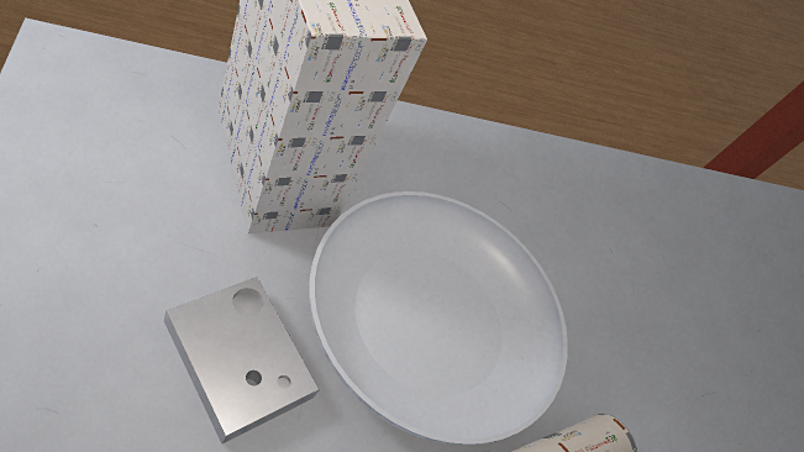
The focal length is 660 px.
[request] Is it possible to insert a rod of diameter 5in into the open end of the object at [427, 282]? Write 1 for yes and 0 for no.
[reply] 1
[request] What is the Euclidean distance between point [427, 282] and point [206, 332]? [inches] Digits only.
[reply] 9
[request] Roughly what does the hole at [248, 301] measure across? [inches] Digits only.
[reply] 1
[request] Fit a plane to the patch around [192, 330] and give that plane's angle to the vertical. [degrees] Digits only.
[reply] 90
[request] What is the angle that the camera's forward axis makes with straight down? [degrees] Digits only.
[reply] 40
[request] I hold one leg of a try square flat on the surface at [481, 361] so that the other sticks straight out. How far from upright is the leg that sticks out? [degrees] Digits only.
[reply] 0
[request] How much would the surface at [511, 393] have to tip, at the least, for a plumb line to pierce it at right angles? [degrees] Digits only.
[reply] 22
